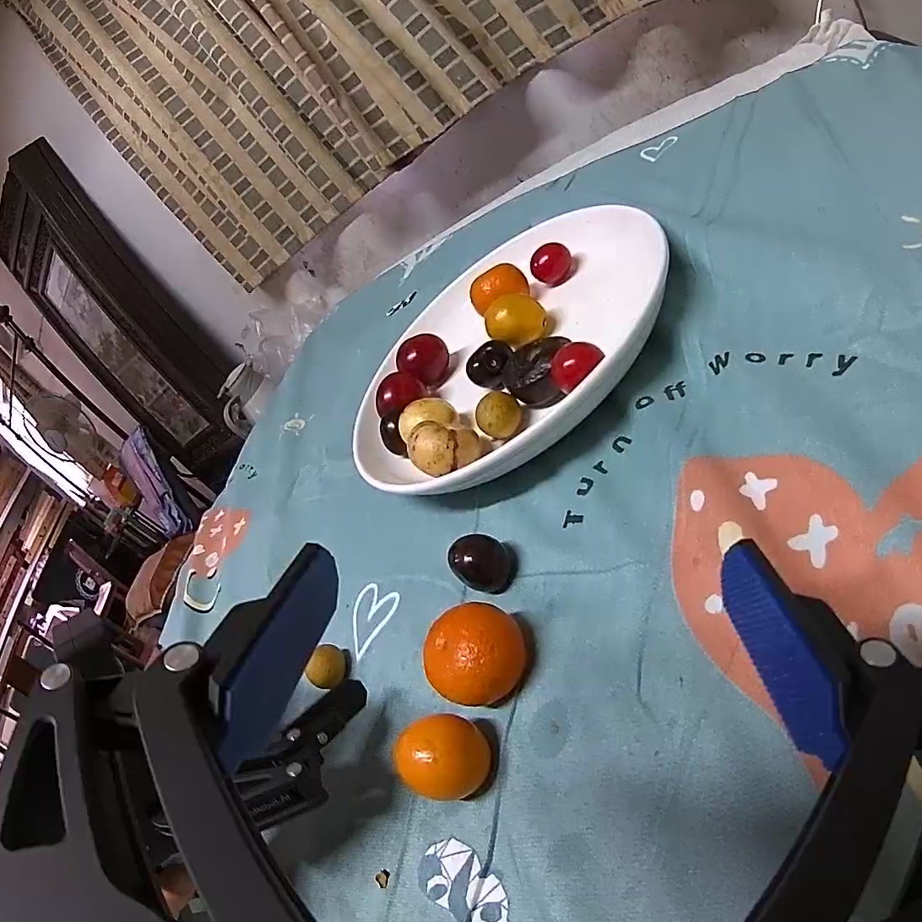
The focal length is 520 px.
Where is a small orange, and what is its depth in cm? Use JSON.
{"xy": [504, 279], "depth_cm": 37.8}
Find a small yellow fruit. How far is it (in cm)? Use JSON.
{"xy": [326, 668], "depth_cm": 25.3}
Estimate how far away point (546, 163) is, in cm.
105.6
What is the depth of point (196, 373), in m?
1.428
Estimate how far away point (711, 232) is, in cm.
30.2
